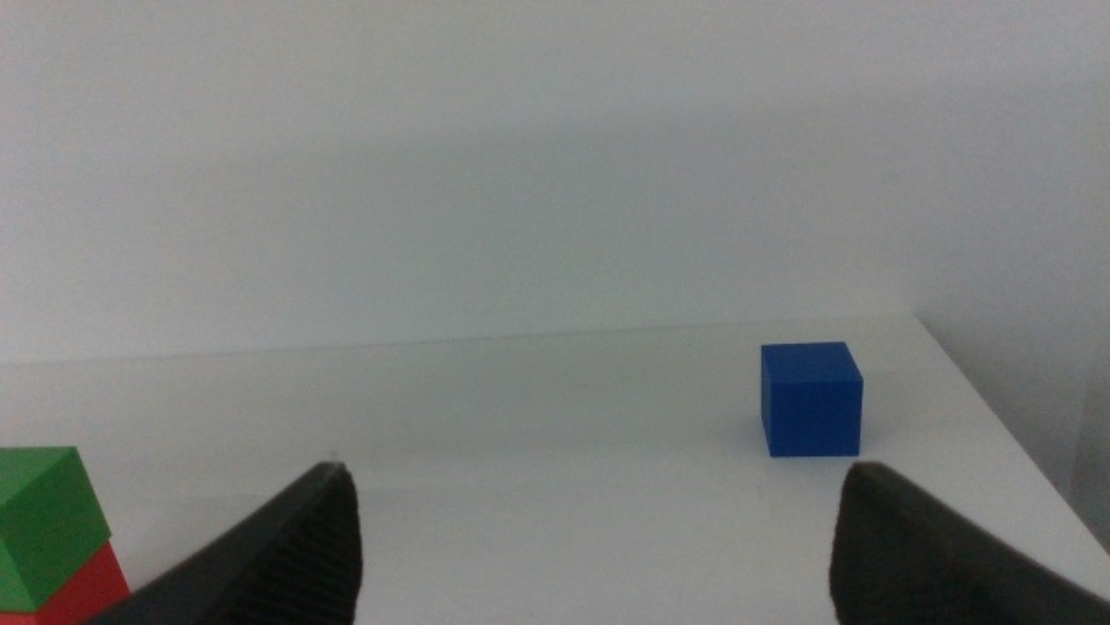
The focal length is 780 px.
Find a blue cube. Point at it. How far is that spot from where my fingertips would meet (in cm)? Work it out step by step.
Where the fingertips would meet: at (599, 520), depth ≈ 11.9 cm
Blue cube: at (809, 400), depth ≈ 44.7 cm
Ahead = object depth - fingertip depth = 44.7 - 11.9 = 32.8 cm
Right of the fingertips ≈ 13.7 cm
Down from the fingertips ≈ 1.9 cm
Straight-line distance = sqrt(ahead^2 + right^2 + down^2) = sqrt(32.8^2 + 13.7^2 + 1.9^2) = 35.6 cm
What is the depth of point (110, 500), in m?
0.483
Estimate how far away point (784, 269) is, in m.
0.629
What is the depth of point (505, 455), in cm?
49.5
